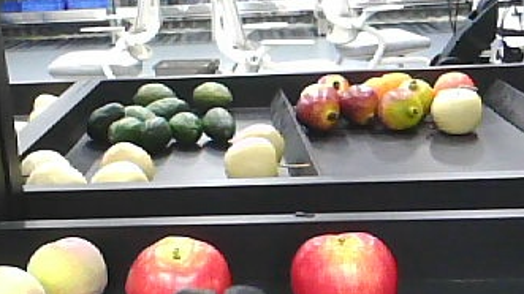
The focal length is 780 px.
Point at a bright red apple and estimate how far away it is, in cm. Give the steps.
Location: (358, 103)
Endpoints: (358, 84), (358, 124)
Size in pixels = 124 - 84 = 40 px
Actual size ~ 7.4 cm
Distance = focal length * actual size / size in pixels = 780 * 7.4 / 40 = 144.3 cm
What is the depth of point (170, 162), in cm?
127.5
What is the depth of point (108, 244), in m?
0.837
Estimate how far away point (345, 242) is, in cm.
73.2
